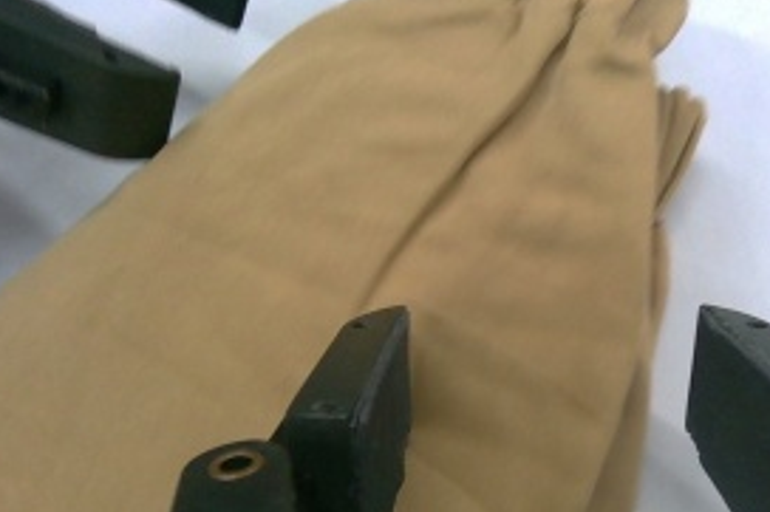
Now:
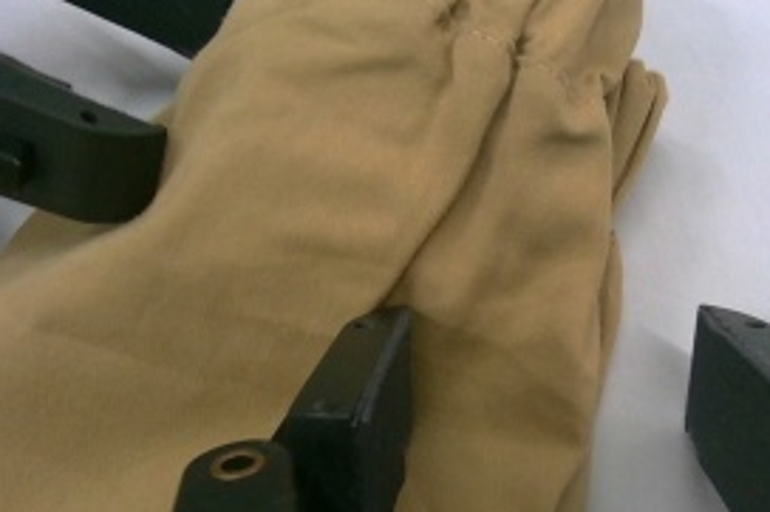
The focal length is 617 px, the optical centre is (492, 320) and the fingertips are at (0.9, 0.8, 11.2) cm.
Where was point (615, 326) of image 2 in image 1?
[660, 316]
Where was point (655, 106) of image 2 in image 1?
[697, 124]
